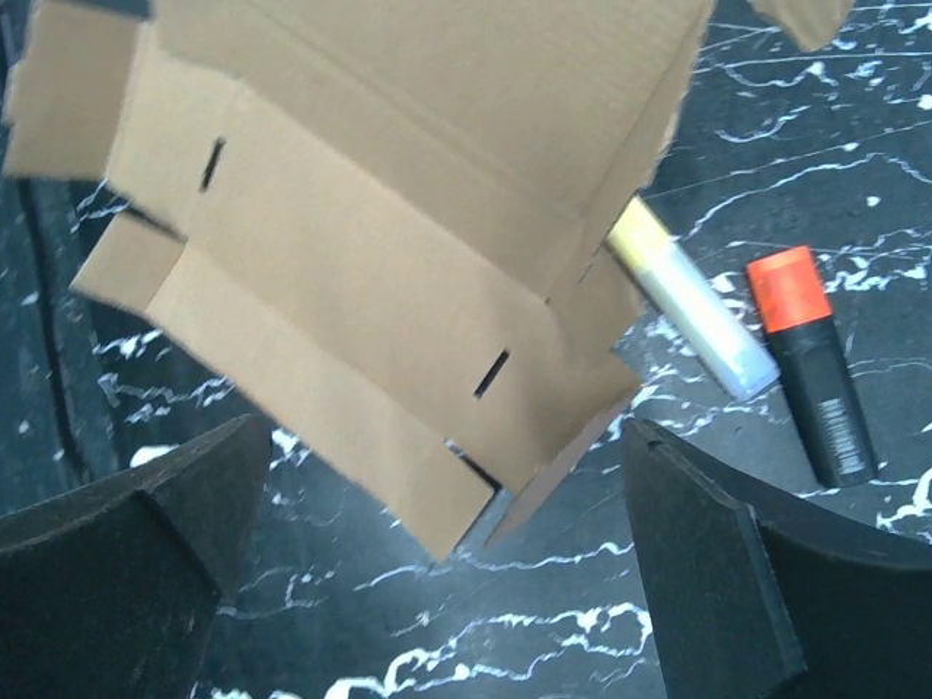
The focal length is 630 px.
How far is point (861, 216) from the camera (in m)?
0.282
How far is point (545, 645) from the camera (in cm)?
30.5
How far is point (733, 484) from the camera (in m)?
0.098
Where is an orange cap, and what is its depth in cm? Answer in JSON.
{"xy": [790, 289], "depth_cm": 27.3}
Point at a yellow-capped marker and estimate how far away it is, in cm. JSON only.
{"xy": [690, 313], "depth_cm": 28.3}
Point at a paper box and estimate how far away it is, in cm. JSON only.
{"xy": [364, 249], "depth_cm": 30.2}
